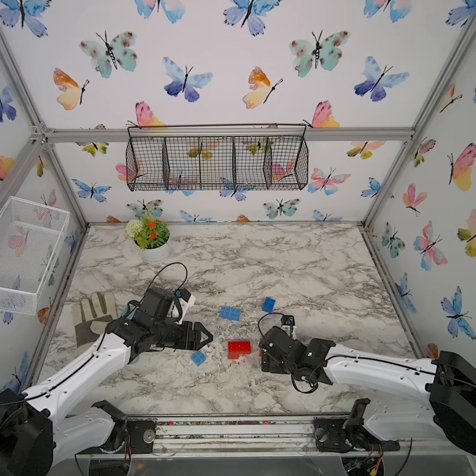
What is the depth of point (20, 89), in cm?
83.2
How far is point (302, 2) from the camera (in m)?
0.717
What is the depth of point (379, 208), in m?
1.179
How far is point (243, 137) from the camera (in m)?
0.941
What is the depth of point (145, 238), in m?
0.984
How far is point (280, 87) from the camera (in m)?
0.863
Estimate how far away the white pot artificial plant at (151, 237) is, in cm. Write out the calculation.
Opposite edges: (136, 247), (166, 227)
Real size ≈ 11.5 cm
Size in the image = √((166 − 136)² + (247 − 227)²) = 36 px
Focal length ≈ 300 px
Depth = focal length × real size / size in the image = 300 × 11.5 / 36 = 95.8 cm
